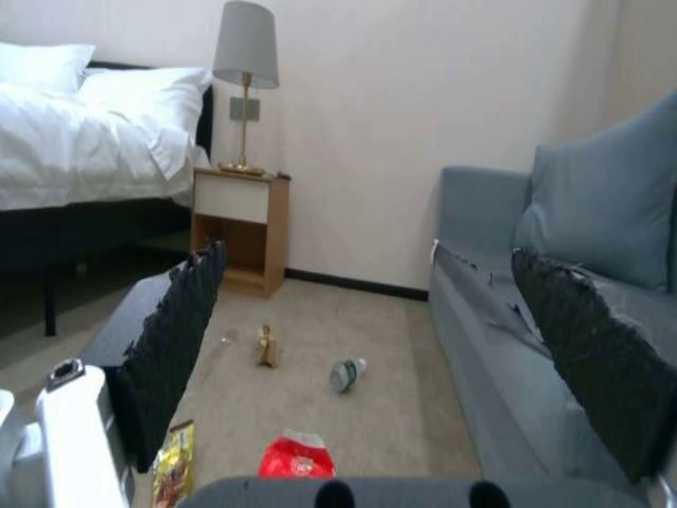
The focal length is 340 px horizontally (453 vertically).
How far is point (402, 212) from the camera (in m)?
1.95
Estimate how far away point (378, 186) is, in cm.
195.1
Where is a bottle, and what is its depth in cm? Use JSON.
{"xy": [346, 371], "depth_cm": 102.2}
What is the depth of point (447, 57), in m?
1.84
